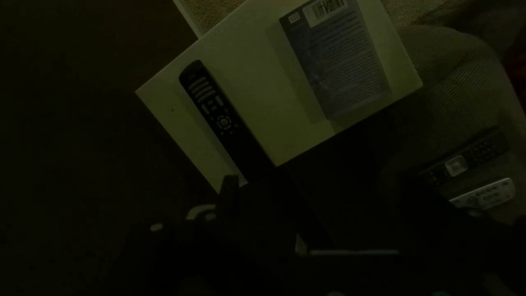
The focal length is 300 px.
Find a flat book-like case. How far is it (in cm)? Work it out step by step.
Pixel: (337, 61)
Edges: (302, 68), (370, 38)
Size in pixels = sqrt((370 - 302)**2 + (68 - 38)**2) = 74 px
Actual size ~ 10.2 cm
Depth = focal length * actual size / size in pixels = 300 * 10.2 / 74 = 41.4 cm
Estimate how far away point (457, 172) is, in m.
0.558
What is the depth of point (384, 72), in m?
0.436
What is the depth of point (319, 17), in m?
0.421
